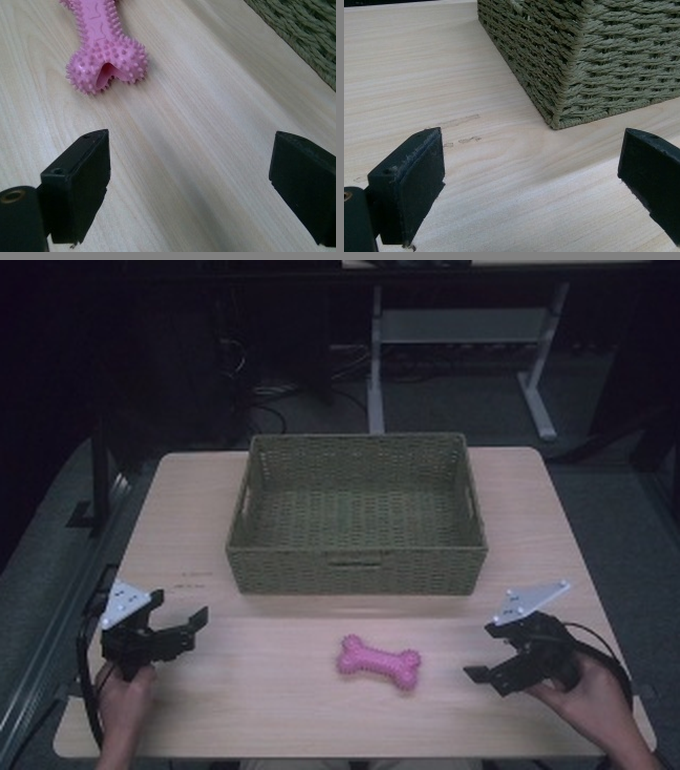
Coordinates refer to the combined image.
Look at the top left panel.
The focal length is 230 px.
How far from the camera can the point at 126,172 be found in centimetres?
15.6

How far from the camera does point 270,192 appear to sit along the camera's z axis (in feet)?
0.48

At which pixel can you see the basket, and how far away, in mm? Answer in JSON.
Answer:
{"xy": [333, 47], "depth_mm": 150}

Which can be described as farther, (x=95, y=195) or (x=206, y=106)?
(x=206, y=106)

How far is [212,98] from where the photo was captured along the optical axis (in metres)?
0.17

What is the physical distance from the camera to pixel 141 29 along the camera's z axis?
19.5 cm

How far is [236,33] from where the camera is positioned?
0.616 ft

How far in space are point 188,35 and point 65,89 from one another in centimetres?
10.9

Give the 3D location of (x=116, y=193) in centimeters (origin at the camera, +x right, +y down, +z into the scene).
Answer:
(-3.4, 4.5, 15.2)

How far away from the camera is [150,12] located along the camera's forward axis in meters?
0.20

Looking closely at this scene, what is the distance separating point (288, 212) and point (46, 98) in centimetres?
19.0

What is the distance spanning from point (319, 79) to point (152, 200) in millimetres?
151

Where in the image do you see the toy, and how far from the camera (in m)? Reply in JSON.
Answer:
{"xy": [105, 65], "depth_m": 0.164}

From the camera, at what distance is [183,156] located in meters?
0.16

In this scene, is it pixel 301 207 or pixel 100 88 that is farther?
pixel 100 88

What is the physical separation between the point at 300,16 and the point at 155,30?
0.11 m

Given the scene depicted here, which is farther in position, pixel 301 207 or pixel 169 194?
pixel 169 194

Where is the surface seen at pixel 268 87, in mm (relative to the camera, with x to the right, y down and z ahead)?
(75, -29, 170)

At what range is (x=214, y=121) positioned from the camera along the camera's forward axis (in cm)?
16.4
